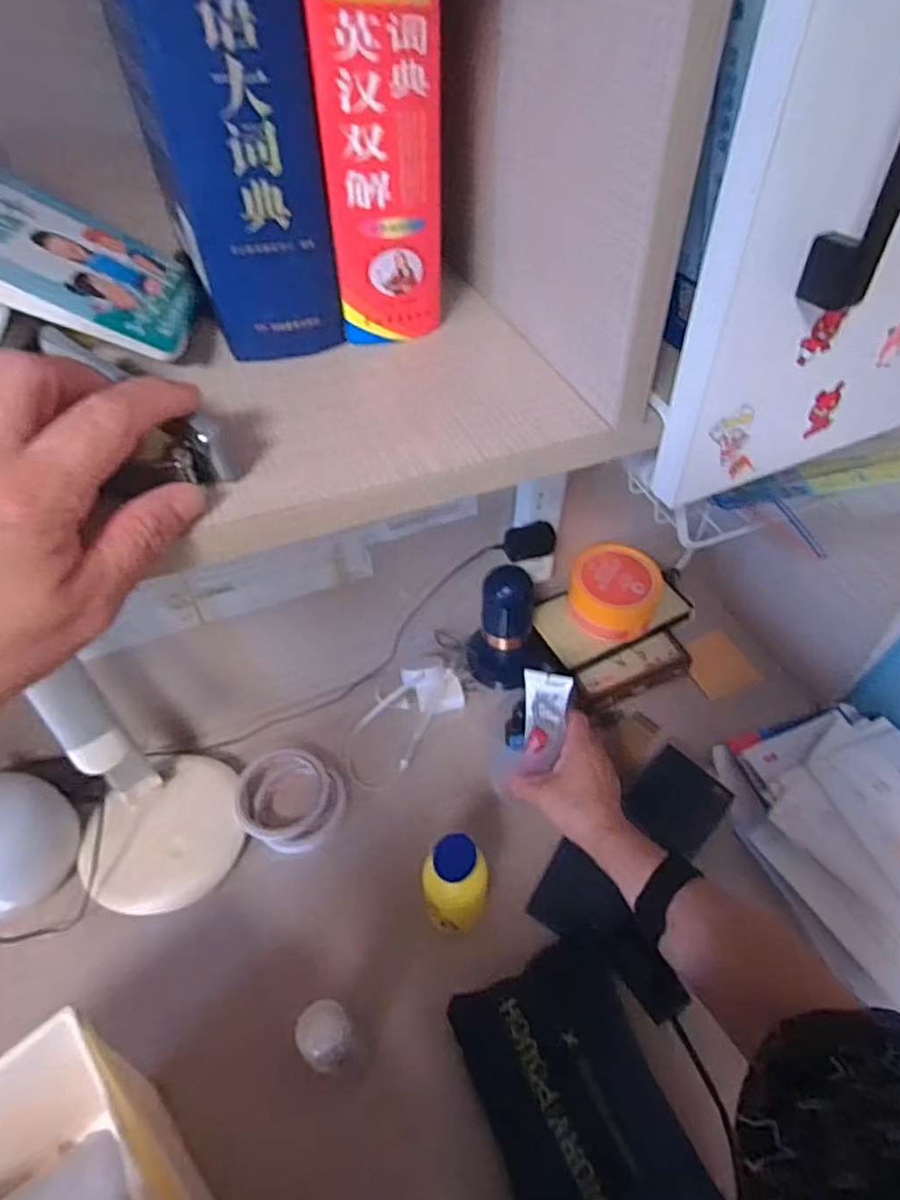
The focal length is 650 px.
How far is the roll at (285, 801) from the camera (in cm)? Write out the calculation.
Edge pixels: (237, 800), (346, 800)
Actual span ≈ 11.3 cm
Span in the image = 346 - 237 = 109 px
Depth = focal length × actual span / span in the image = 650 × 11.3 / 109 = 67.4 cm
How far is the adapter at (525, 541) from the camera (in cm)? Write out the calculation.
Edge pixels: (501, 548), (556, 535)
Actual span ≈ 6.4 cm
Span in the image = √((556 - 501)² + (548 - 535)²) = 57 px
Depth = focal length × actual span / span in the image = 650 × 6.4 / 57 = 73.0 cm
